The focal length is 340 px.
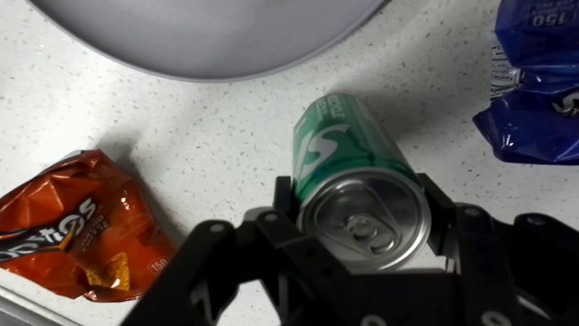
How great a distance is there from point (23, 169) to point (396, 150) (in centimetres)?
27.9

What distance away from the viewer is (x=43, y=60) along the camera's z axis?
0.226 metres

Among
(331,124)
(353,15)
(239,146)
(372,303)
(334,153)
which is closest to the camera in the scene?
(372,303)

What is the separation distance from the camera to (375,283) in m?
0.091

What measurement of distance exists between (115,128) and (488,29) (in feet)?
0.840

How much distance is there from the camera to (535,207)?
266 millimetres

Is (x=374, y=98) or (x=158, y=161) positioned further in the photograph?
(x=158, y=161)

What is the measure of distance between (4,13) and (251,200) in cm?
20.2

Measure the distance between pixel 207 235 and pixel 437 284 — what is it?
0.225 feet

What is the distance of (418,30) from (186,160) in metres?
0.183

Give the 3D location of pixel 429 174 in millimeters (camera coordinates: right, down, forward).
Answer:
(104, 8, 256)

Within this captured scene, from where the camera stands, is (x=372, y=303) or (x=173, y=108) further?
(x=173, y=108)

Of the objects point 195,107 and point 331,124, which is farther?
point 195,107

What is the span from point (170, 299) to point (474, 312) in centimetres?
6.9

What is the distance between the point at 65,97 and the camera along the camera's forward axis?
0.238 m

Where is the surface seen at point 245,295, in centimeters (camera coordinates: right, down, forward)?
(-4.1, 12.4, 32.3)

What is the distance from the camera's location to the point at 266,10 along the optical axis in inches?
7.97

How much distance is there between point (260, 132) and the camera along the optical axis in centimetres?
24.5

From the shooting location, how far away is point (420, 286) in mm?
89

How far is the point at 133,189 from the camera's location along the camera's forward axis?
0.259 meters

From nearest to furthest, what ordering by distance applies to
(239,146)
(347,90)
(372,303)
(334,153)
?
1. (372,303)
2. (334,153)
3. (347,90)
4. (239,146)

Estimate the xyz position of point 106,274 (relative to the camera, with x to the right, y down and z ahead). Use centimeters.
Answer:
(-14.1, 8.6, 26.6)

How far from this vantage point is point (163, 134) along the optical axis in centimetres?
24.8
